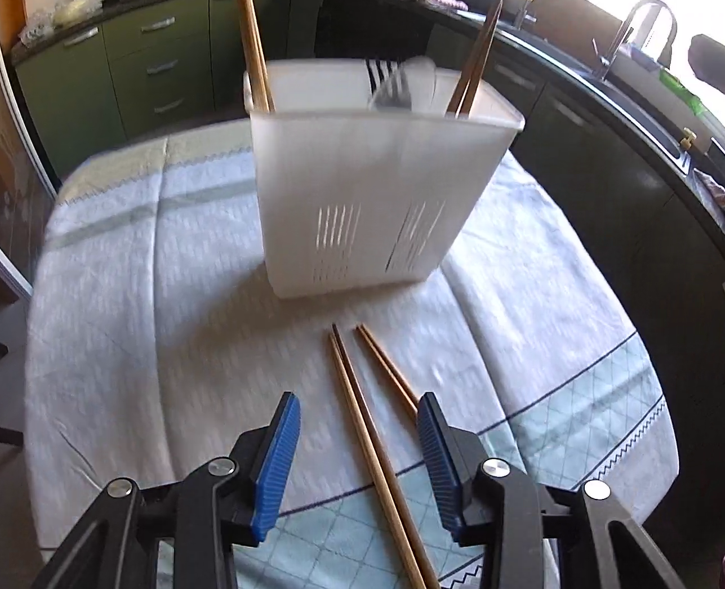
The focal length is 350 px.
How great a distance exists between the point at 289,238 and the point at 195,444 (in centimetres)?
14.5

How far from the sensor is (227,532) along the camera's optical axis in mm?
59

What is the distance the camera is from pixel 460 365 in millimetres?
255

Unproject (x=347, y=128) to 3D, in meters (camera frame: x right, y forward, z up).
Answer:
(-0.006, 0.138, 0.072)

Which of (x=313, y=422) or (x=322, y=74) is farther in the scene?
(x=313, y=422)

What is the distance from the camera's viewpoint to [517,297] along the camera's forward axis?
299 millimetres

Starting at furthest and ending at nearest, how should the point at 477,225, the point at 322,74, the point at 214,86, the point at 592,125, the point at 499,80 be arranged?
the point at 214,86
the point at 499,80
the point at 592,125
the point at 477,225
the point at 322,74

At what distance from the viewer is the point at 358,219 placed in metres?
0.198

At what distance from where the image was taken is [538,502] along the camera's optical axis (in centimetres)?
6.3

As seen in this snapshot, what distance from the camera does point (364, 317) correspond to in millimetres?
262

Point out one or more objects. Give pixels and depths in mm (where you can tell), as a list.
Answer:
- fork [395,96]
- white slotted utensil holder [361,197]: 181 mm
- clothed table [136,287]: 242 mm

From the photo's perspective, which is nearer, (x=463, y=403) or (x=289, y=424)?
(x=289, y=424)

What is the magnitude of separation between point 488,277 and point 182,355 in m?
0.264

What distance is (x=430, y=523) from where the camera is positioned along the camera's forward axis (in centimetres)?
18.9

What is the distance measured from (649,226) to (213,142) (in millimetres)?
879

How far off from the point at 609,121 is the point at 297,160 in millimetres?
802

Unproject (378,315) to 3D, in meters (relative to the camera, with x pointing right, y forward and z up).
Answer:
(0.012, 0.265, -0.016)

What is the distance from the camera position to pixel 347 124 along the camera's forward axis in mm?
136
